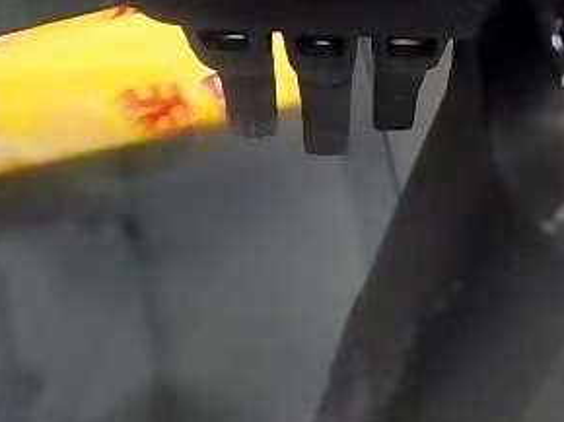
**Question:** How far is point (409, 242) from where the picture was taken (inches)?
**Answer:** Maybe 3.1 in.

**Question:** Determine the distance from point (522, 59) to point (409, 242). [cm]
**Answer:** roughly 3.1 cm

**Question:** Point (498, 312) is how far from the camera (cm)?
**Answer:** 6.7 cm.

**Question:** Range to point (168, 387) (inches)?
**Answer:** It's 18.5 in away.

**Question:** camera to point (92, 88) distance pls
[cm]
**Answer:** I'd estimate 28.9 cm.

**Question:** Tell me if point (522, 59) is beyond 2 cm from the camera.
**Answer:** yes

